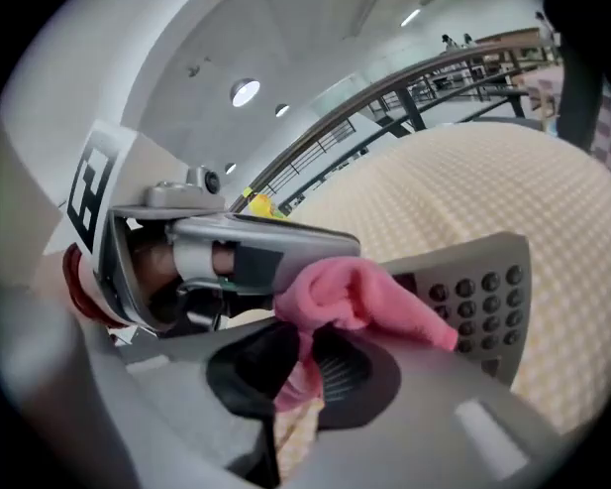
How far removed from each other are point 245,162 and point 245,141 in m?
1.145

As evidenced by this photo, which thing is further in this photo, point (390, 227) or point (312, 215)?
point (312, 215)

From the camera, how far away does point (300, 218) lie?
1.999ft

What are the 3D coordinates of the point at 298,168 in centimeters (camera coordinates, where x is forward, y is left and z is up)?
(679.1, 34.5, 372.3)

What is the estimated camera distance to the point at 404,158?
1.174ft

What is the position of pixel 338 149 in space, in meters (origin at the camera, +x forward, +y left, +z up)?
(5.761, -1.421, 4.149)

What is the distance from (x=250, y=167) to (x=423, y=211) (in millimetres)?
7815

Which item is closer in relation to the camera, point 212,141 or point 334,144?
point 212,141

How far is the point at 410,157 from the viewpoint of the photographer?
340mm

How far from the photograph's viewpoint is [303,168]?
675.5 centimetres

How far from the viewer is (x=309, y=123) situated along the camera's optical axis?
18.148 feet

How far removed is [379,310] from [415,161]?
1.422 ft

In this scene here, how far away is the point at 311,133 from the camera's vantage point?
27.70 inches

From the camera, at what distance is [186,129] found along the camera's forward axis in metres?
2.927

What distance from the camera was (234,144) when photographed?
5018mm

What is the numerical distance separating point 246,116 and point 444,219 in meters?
6.567

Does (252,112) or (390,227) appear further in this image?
(252,112)
